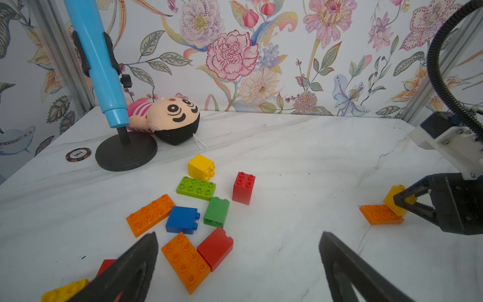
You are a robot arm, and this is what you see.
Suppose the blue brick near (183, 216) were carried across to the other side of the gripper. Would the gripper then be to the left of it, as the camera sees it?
yes

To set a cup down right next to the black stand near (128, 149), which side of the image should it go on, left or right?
left

